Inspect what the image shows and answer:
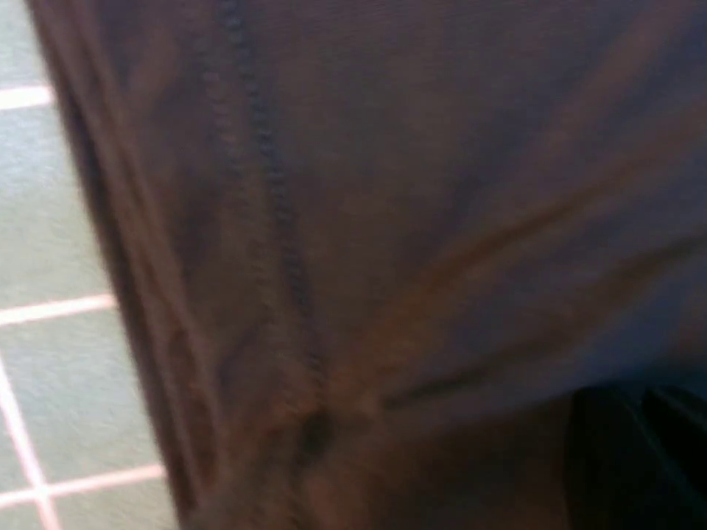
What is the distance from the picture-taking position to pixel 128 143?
0.384ft

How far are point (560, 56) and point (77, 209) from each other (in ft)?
0.298

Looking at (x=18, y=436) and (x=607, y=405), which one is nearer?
(x=607, y=405)

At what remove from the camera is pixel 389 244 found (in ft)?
0.406

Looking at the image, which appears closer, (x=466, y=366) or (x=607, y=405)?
(x=607, y=405)

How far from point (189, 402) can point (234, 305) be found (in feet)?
0.078

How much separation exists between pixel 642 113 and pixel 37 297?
0.117 meters

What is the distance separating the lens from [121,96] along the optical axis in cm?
11.5

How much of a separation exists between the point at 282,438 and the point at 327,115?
6.3cm

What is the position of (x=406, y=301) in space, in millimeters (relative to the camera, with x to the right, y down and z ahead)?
(10, 7, 126)

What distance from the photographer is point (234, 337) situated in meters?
0.128

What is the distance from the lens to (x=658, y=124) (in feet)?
0.392

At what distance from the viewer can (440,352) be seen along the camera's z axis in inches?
4.98

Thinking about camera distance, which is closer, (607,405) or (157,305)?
(607,405)

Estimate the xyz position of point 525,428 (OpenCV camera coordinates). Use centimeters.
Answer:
(3.4, 3.2, 13.0)

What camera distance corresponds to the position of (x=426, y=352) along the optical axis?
4.99 inches

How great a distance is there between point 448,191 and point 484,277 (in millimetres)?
18

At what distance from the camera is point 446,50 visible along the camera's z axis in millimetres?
116

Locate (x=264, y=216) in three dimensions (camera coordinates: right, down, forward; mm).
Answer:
(-16, -9, 121)

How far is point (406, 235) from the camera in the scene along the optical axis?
123mm

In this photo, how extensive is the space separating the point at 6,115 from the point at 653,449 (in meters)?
0.117
